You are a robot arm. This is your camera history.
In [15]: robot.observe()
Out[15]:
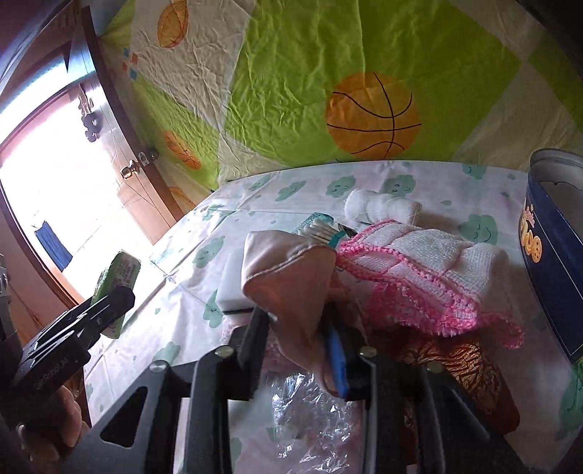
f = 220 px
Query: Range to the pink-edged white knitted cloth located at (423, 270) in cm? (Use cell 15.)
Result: 10.1 cm
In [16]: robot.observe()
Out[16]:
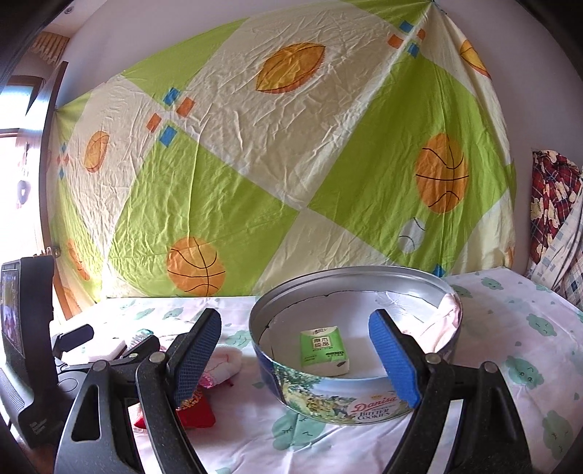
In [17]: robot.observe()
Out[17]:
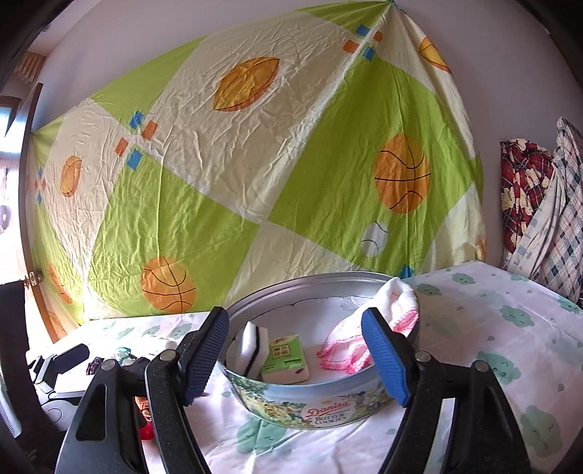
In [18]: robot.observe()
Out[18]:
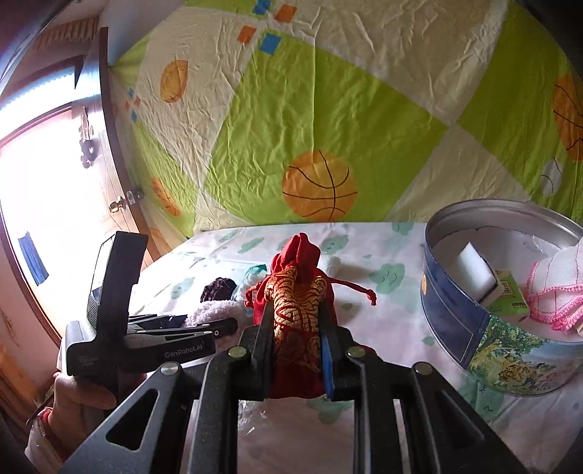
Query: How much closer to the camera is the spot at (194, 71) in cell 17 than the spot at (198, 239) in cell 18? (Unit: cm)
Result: 28.7 cm
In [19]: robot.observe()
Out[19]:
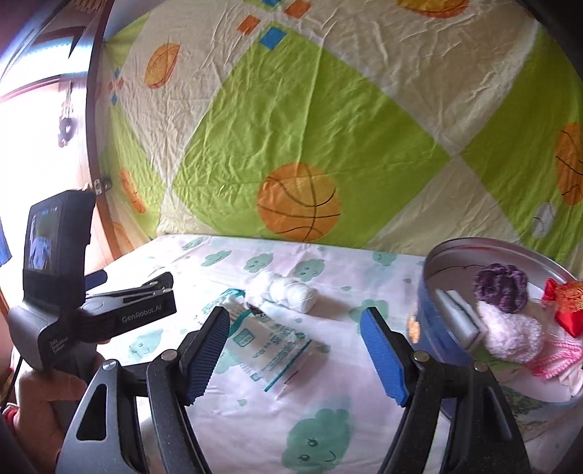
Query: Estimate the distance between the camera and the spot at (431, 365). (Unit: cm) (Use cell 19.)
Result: 6.4 cm
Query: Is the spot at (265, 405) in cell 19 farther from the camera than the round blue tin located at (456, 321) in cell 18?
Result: Yes
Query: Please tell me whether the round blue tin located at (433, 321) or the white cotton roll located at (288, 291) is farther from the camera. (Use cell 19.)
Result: The white cotton roll
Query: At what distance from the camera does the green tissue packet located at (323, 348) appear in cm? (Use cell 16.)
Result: 23.1 cm
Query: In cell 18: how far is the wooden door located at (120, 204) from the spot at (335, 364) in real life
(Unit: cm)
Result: 97.8 cm
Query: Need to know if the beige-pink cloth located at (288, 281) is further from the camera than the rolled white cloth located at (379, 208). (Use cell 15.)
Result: No
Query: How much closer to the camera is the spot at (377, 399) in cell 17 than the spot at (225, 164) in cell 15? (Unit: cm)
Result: 37.4 cm
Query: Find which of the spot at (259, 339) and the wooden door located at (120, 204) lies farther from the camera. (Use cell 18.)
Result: The wooden door located at (120, 204)
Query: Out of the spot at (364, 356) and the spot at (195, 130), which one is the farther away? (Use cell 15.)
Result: The spot at (195, 130)
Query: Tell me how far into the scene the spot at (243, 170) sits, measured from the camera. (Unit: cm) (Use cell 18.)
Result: 44.9 cm
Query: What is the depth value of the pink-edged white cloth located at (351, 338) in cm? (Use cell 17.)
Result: 22.3 cm
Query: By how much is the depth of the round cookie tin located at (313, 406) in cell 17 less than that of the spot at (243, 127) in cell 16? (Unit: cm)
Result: 21.9 cm
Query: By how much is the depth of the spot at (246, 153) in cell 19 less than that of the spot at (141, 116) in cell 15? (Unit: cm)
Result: 17.8 cm
